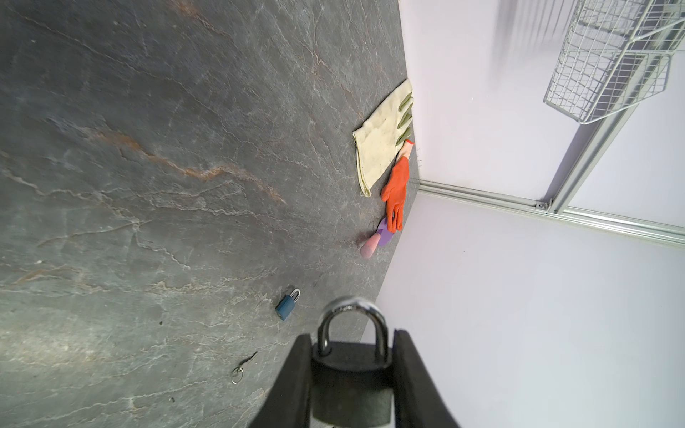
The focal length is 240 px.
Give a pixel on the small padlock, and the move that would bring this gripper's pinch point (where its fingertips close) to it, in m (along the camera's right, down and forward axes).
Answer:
(286,307), offset (-0.083, 0.075, 0.241)

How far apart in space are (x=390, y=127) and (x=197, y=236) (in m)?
0.40

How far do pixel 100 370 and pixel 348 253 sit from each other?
1.171ft

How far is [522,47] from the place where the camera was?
1.466 feet

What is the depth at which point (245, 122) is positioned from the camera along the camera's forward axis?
0.764 ft

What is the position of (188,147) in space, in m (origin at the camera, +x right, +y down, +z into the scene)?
(-0.129, -0.048, 0.195)

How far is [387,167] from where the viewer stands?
54.5cm

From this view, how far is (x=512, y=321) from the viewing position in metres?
0.63

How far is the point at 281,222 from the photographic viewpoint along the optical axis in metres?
0.30

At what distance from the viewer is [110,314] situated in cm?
17.4

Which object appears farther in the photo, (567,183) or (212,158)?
(567,183)

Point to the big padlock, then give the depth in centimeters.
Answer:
(352, 385), 8.2 centimeters

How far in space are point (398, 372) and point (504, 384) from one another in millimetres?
706

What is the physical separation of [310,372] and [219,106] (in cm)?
20.9

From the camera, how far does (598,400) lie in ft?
1.71

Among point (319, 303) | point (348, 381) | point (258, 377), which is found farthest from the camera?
point (319, 303)

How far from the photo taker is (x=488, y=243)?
73.9cm

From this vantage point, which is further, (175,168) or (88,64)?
(175,168)

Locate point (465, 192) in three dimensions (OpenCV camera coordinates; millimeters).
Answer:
(403, -58, 821)
